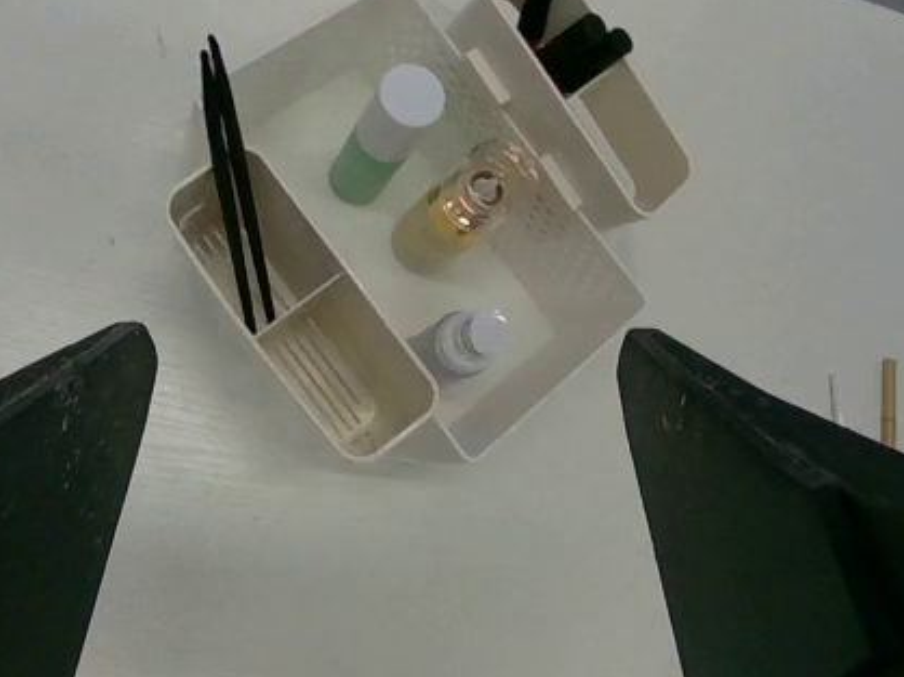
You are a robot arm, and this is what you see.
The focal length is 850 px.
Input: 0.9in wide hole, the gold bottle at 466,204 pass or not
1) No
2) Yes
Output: 1) No
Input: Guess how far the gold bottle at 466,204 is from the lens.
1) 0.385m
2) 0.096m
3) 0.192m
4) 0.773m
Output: 1) 0.385m
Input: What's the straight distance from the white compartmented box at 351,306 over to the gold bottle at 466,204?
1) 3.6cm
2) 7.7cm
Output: 2) 7.7cm
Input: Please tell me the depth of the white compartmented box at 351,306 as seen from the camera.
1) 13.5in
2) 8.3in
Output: 1) 13.5in
